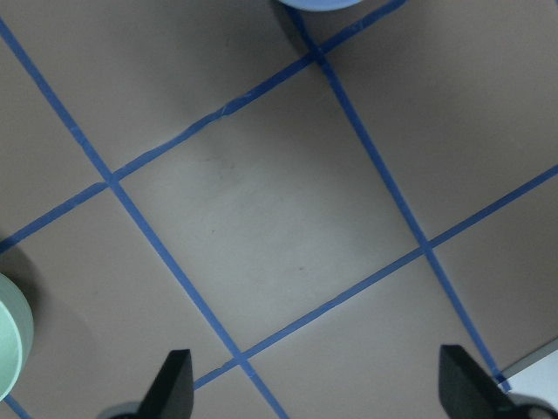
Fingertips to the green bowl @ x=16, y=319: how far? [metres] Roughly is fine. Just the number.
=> 0.31
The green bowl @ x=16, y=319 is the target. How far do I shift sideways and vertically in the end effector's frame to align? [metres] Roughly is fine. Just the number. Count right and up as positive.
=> (-0.24, -0.06)
